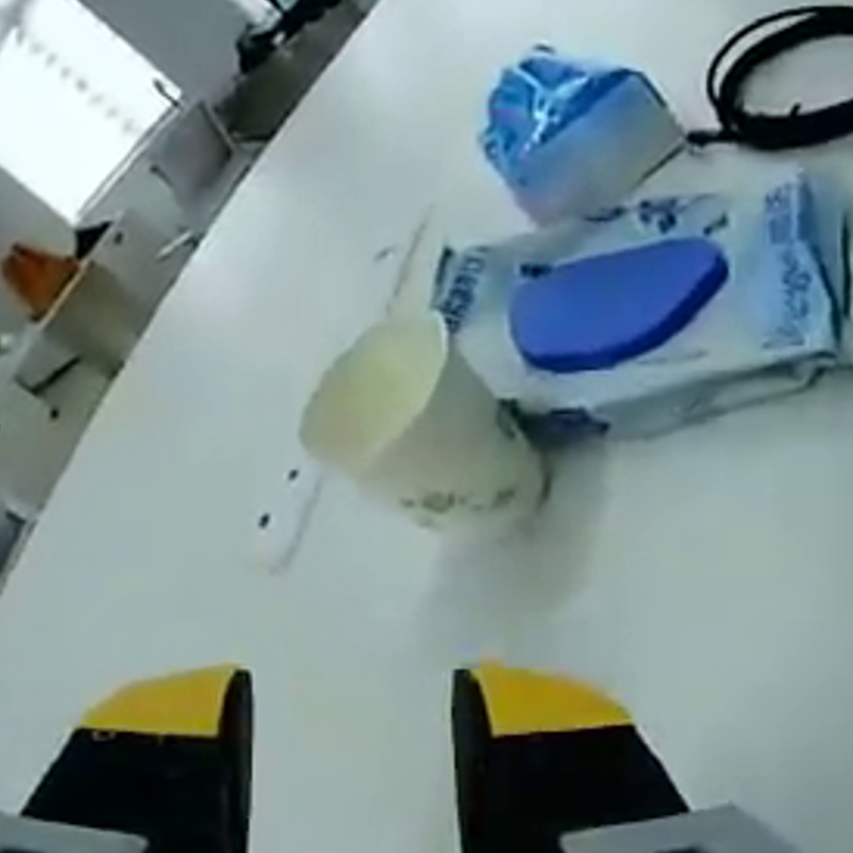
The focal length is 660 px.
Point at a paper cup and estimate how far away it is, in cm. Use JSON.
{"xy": [431, 474], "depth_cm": 23.1}
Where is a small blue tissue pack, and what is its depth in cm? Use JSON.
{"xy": [577, 132], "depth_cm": 33.7}
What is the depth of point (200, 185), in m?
2.532
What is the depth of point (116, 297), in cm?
303.7
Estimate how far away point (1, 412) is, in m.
2.641
